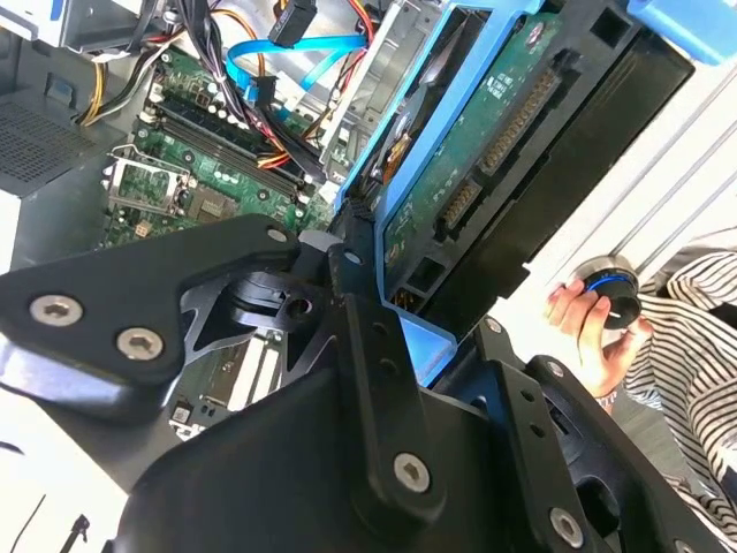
Estimate the extra distance from the camera to the point at (38, 81) compared with the point at (469, 437). (in millimeters)
Answer: 312
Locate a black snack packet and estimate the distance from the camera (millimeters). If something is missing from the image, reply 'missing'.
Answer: missing
Find any board and give the pixel. If something is missing from the image, reply 'missing'.
Answer: (241, 175)
Which is the more distant of the point at (678, 226) and the point at (624, 459)?
Answer: point at (678, 226)
